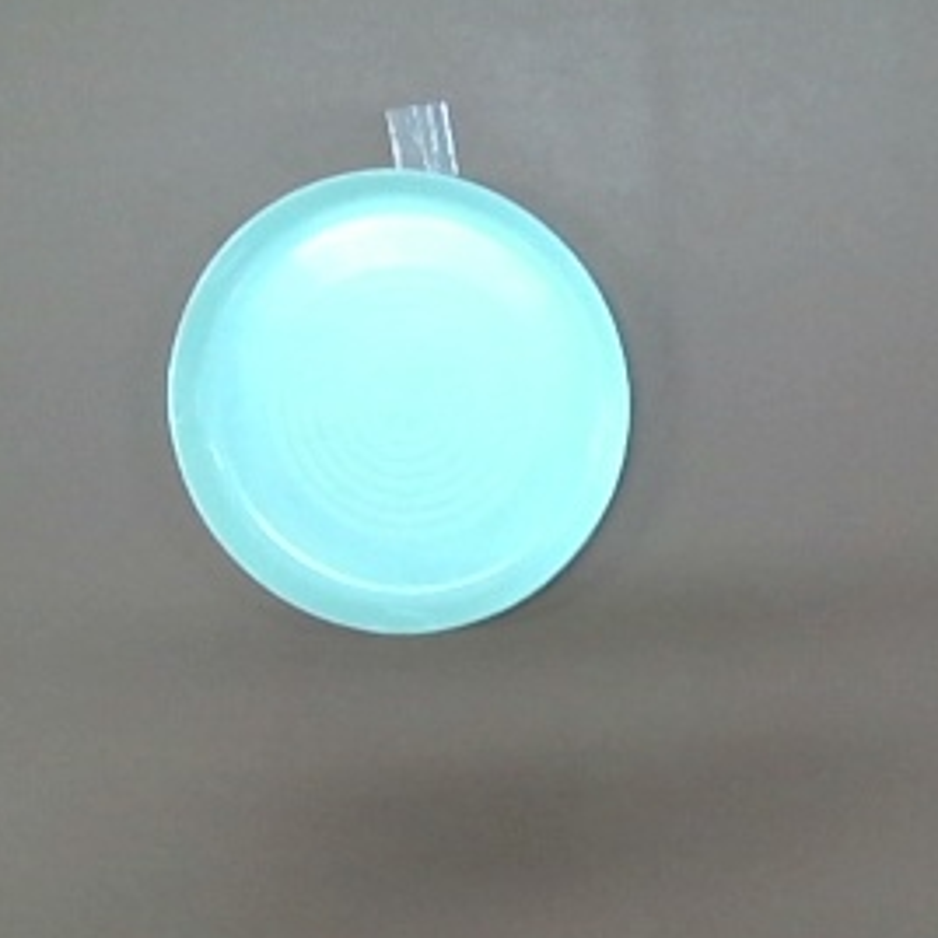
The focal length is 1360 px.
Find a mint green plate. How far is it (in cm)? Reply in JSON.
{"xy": [393, 390], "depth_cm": 55.0}
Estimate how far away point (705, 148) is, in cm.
53.3
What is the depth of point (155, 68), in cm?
52.9
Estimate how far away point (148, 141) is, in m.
0.535
